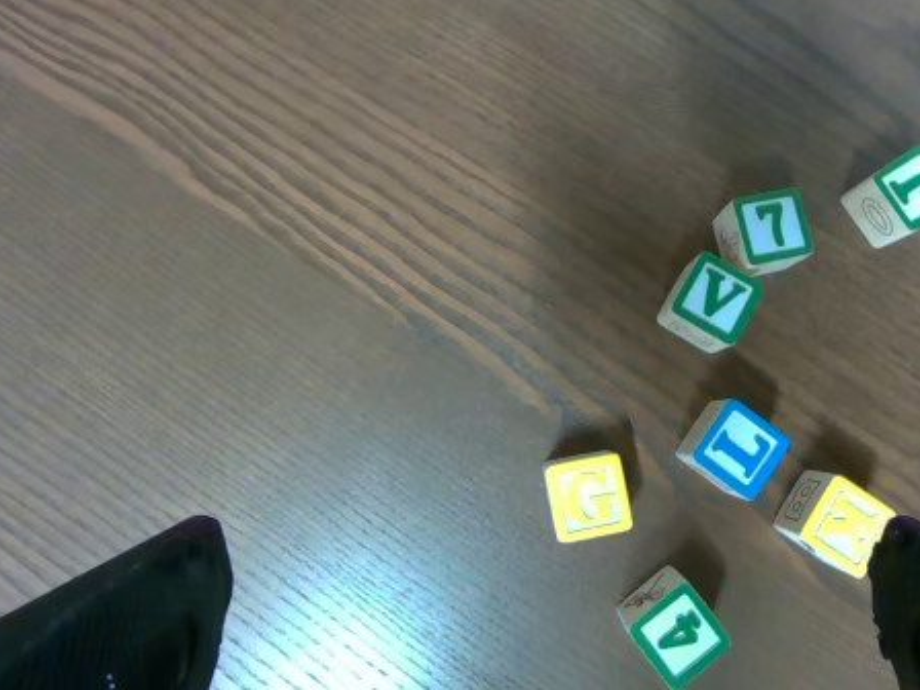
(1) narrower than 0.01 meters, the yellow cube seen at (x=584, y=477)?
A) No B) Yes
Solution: A
